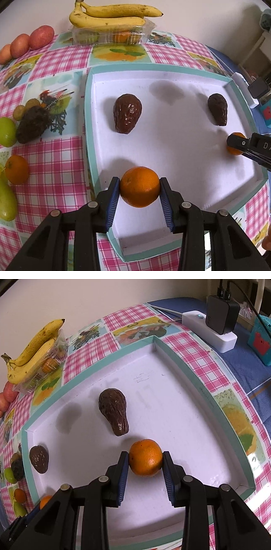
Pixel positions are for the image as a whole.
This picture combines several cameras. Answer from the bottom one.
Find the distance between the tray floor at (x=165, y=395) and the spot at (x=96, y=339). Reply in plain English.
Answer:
About 23.5 cm.
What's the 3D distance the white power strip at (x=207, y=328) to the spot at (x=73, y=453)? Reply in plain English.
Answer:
About 29.7 cm apart.
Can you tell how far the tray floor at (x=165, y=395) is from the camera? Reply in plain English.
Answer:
Close to 15.6 cm.
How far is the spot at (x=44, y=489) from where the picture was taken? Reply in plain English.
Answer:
15.5 cm or so.
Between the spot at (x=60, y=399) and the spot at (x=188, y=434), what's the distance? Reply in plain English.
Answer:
Approximately 19.9 cm.
